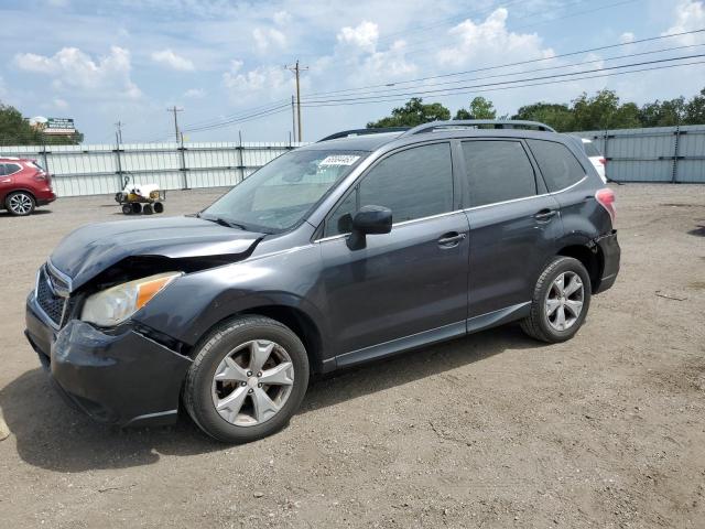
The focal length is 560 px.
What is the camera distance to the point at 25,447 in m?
3.22

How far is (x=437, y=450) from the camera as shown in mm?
3150

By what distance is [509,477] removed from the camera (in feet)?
9.42

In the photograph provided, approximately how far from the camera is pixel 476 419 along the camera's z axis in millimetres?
3488

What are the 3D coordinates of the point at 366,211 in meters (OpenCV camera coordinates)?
(0.08, -0.32, 3.37)

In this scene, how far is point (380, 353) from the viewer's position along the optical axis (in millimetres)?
3701

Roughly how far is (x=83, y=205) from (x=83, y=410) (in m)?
19.6

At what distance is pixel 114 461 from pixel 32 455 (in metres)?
0.48

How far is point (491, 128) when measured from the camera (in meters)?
4.68

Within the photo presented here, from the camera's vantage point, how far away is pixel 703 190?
64.5ft

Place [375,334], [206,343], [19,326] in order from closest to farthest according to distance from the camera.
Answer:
1. [206,343]
2. [375,334]
3. [19,326]

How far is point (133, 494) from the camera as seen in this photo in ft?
9.18

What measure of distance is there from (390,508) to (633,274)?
576cm

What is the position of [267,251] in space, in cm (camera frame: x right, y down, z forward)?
(-49, -7, 325)

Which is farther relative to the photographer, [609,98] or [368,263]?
[609,98]

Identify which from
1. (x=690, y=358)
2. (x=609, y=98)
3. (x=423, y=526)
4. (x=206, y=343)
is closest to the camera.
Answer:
(x=423, y=526)

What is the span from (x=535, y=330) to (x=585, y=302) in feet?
1.89

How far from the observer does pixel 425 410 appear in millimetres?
3619

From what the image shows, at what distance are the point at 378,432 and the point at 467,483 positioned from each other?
68cm

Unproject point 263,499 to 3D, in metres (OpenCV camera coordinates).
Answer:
(-0.43, 1.14, 2.73)

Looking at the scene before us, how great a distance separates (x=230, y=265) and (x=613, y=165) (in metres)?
27.1

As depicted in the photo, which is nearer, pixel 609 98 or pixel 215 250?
pixel 215 250

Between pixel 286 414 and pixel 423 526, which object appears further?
pixel 286 414
